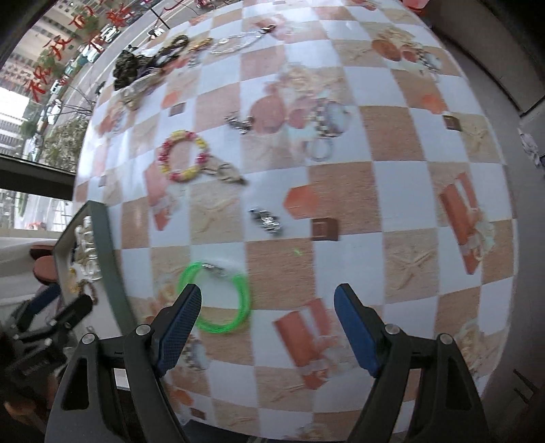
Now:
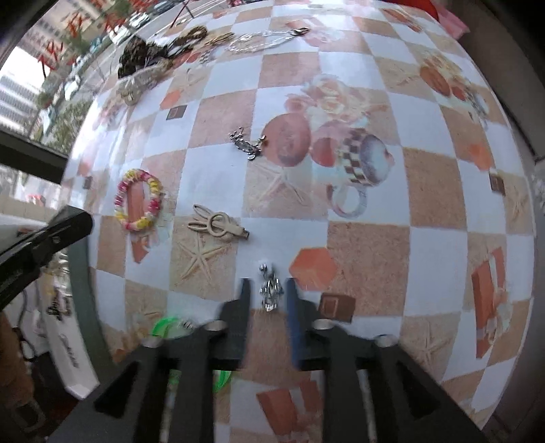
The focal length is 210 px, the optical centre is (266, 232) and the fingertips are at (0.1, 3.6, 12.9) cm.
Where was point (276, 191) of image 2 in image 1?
[265, 152]
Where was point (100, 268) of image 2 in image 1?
[125, 247]
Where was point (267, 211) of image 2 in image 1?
[260, 167]
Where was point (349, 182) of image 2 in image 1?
[318, 137]
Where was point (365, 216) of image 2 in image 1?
[334, 158]
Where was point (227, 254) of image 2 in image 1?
[235, 204]
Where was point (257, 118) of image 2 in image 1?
[244, 103]
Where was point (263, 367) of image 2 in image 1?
[274, 292]
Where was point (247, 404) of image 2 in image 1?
[266, 336]
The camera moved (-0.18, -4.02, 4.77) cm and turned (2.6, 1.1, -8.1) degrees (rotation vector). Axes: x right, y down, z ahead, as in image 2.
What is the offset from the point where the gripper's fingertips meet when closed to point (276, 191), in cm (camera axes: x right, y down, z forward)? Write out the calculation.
Same point in image 1: (265, 152)
Lens distortion: too large to triangulate
Estimated depth ≈ 15.5 cm
Right of the camera = (x − centre x) × depth / focal length = (276 − 266) × 15.5 / 210 = 0.7 cm
Down from the camera = (y − centre y) × depth / focal length = (191 − 232) × 15.5 / 210 = -3.0 cm
Offset = (right, down, depth) − fingertips = (0.7, -3.0, 15.5) − (0.1, 3.6, 12.9) = (0.6, -6.6, 2.6) cm
Is that point where the fingertips would close? no
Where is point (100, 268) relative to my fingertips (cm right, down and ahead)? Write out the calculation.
Same point in image 1: (125, 247)
Lens distortion: too large to triangulate
Estimated depth ≈ 19.3 cm
Right of the camera ≈ -20.3 cm
Down from the camera ≈ 4.4 cm
Offset = (right, down, depth) − fingertips = (-20.3, 4.4, 19.3) − (0.1, 3.6, 12.9) = (-20.4, 0.8, 6.4) cm
Is that point where the fingertips would close? no
